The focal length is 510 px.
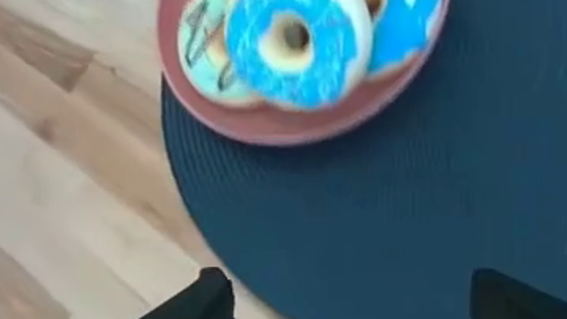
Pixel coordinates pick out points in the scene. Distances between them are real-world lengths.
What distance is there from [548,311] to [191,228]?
287 millimetres

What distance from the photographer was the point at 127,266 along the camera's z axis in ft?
1.171

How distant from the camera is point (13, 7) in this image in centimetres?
46.5

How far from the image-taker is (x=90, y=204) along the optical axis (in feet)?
1.252

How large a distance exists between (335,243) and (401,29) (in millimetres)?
127

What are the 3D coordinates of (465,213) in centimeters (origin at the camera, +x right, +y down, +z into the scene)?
(10.2, 3.1, 28.2)

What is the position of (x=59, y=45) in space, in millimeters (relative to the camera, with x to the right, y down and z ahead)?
(-183, -93, 435)

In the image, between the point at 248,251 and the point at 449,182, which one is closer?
the point at 449,182

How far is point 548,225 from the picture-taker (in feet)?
0.871

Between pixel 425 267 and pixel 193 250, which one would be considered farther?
pixel 193 250

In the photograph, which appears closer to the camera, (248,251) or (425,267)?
(425,267)

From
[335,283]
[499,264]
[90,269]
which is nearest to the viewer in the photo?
[499,264]

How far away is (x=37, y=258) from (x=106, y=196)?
0.074m

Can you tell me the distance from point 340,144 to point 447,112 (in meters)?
0.067

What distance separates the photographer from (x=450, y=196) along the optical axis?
28.7 centimetres

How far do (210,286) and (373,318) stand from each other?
21.1 centimetres

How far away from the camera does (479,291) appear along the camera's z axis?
3.93 inches

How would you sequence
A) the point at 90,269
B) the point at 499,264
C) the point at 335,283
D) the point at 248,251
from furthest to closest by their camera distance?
the point at 90,269 > the point at 248,251 > the point at 335,283 > the point at 499,264

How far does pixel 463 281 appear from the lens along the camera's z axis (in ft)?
0.896

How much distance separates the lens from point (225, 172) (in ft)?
1.127

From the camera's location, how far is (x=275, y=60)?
281mm

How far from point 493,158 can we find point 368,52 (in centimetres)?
9.3

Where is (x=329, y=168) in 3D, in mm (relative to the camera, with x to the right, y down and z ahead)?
(29, 6, 318)
